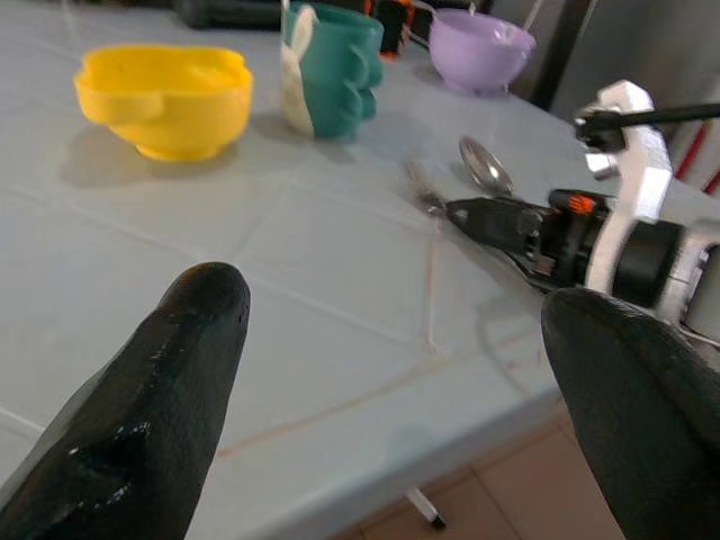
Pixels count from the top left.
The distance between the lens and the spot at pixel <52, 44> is 48.4 centimeters.
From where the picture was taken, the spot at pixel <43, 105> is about 36.0 centimeters away.
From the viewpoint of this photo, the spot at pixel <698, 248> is 21.1 centimeters away.
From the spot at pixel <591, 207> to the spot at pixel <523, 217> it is 3.7 centimeters.
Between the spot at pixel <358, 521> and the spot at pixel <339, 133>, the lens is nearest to the spot at pixel <358, 521>.
